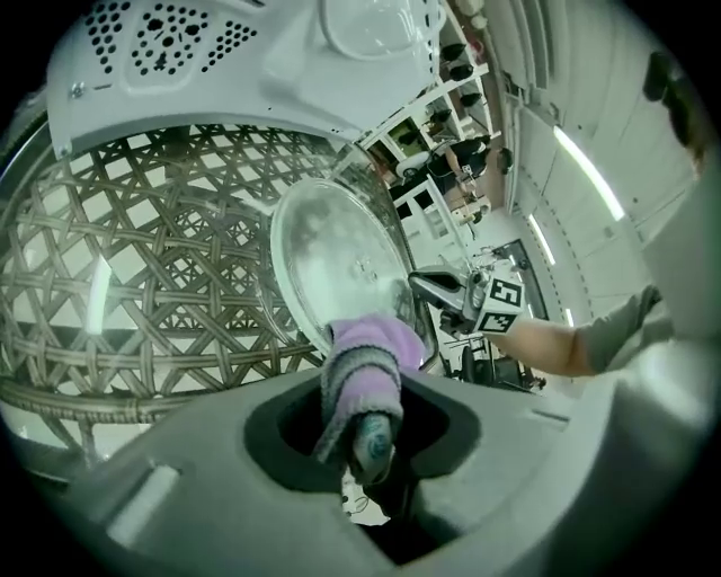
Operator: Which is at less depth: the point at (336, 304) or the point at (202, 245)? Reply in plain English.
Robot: Out of the point at (336, 304) and the point at (202, 245), closest to the camera is the point at (202, 245).
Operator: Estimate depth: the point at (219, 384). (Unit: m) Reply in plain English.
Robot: The camera is separated from the point at (219, 384) by 0.077 metres.
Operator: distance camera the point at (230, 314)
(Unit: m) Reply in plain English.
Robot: The point at (230, 314) sits 0.100 metres from the camera.
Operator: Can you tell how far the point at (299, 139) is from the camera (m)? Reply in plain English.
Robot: The point at (299, 139) is at a depth of 0.240 metres.
